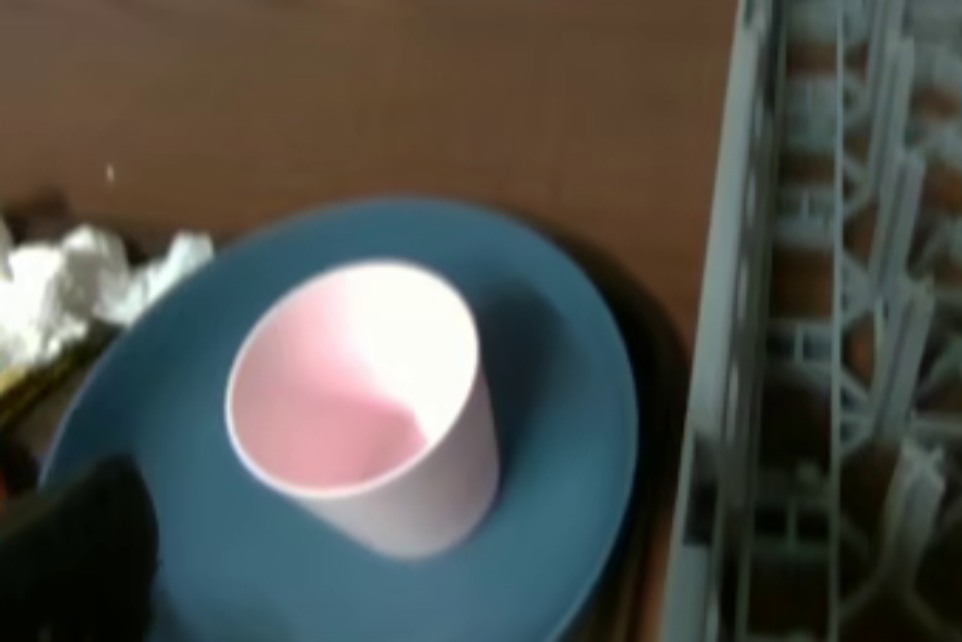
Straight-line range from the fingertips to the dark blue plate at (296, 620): 26.1 cm.
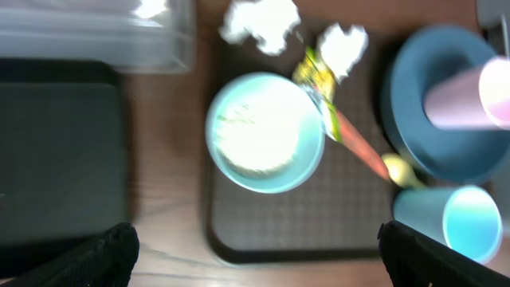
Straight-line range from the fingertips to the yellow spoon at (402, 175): 30.9 cm.
